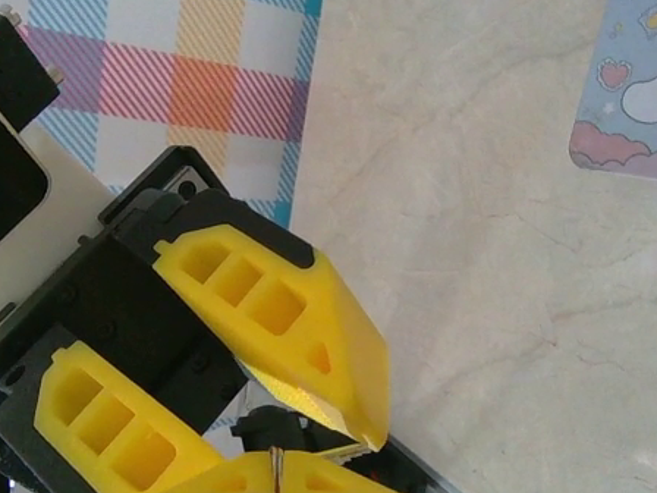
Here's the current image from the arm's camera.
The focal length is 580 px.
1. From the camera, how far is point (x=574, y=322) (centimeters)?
41.3 cm
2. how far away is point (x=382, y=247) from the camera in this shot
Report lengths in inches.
23.8 in
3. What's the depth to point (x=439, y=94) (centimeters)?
54.4 cm
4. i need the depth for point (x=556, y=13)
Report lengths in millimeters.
442 mm
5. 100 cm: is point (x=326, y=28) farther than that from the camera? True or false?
False
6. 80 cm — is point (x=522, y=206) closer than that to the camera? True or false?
True
